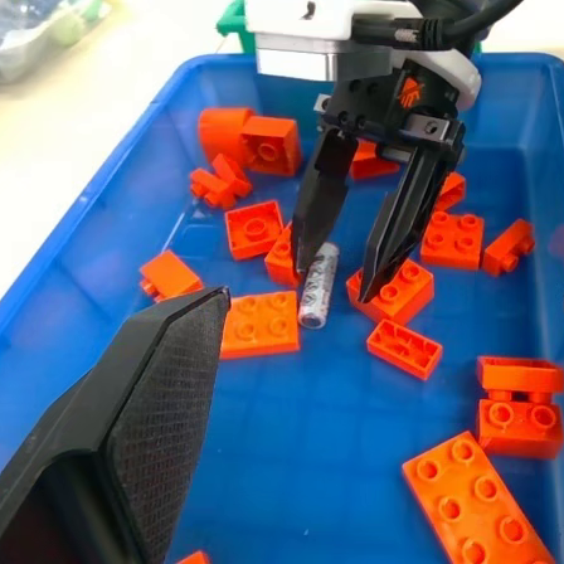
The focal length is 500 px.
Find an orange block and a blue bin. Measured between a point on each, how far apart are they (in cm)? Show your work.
Orange block: pixel (477, 520), depth ≈ 16.7 cm
Blue bin: pixel (312, 432), depth ≈ 20.4 cm
Gap across the image ≈ 6.1 cm
Depth gap = 20.4 - 16.7 = 3.7 cm
Straight-line distance = √(gap across the image² + depth gap²) = √(6.1² + 3.7²) = 7.1 cm
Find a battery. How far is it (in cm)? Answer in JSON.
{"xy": [312, 311], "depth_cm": 22.5}
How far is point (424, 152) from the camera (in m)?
0.208
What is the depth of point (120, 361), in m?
0.068
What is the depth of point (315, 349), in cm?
22.6
